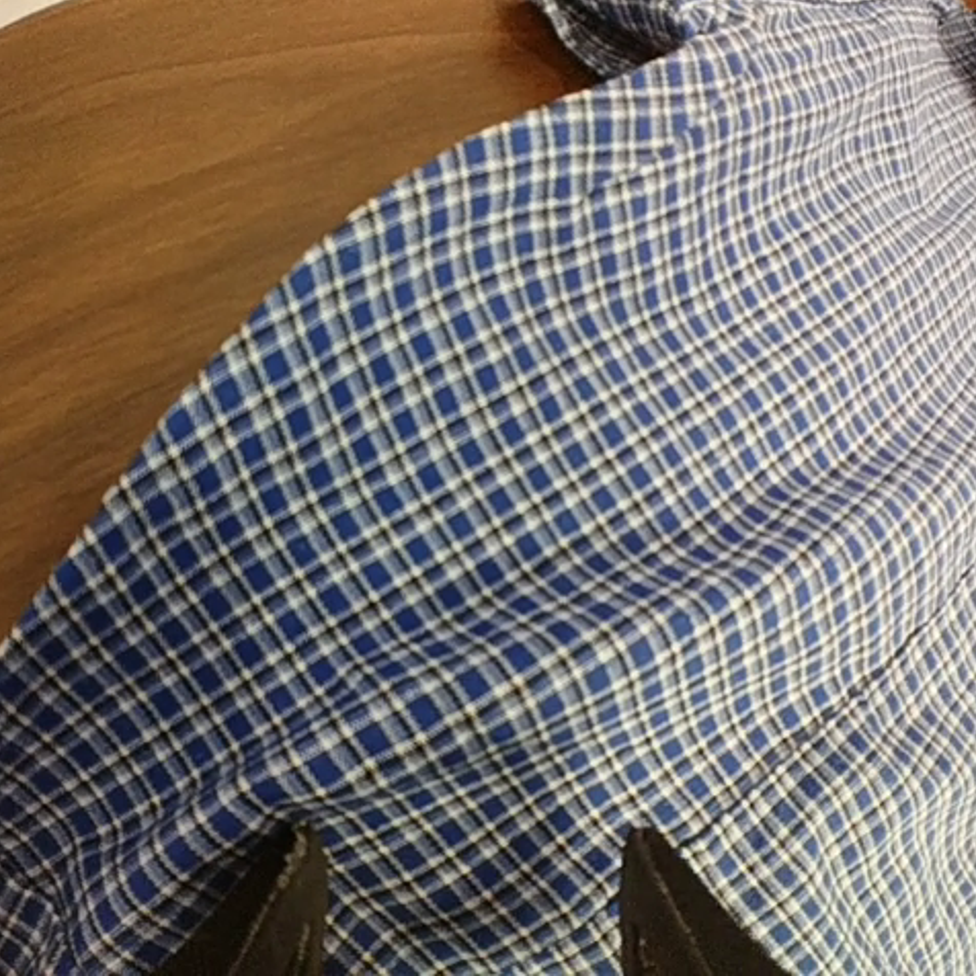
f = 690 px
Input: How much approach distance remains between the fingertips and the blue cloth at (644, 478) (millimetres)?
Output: 42 millimetres.
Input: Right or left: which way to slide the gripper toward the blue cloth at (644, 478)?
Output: Right.
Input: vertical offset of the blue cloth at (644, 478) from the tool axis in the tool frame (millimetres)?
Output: Up by 44 millimetres.
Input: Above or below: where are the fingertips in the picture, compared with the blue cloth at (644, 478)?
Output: Below.
